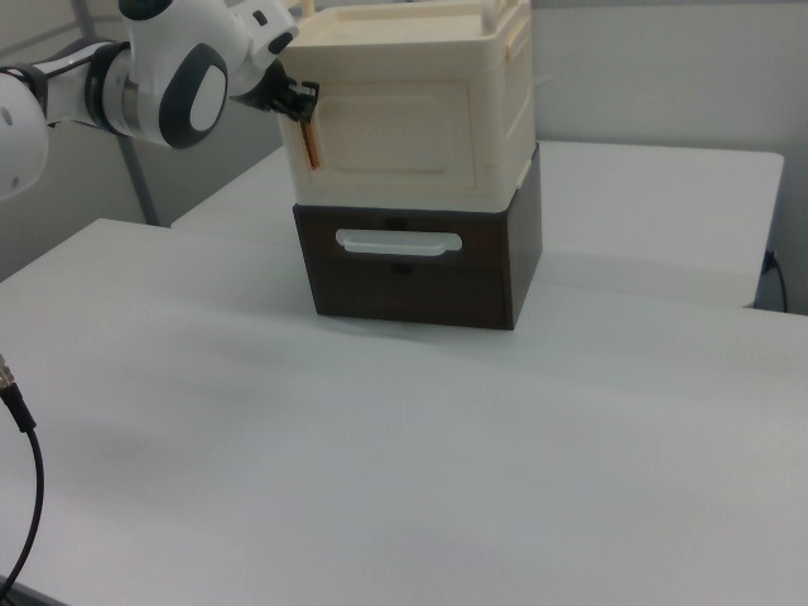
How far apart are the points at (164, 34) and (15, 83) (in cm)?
18.4
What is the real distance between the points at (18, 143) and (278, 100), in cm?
43.9
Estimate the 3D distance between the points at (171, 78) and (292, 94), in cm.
22.9
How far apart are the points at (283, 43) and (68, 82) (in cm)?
24.6
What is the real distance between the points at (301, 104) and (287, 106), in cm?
3.3
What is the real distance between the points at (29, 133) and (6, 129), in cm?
2.1
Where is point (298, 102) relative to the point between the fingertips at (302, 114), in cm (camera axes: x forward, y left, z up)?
-5.3, -0.2, 0.3
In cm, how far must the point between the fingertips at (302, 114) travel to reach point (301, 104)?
5.7
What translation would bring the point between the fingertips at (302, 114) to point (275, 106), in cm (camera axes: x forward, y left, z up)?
-5.9, 2.9, -0.4
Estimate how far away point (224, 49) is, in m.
0.85
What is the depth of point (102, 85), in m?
0.82
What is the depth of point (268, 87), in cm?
95.6
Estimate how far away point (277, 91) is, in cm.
97.5
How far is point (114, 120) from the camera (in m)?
0.83
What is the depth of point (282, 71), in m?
0.97
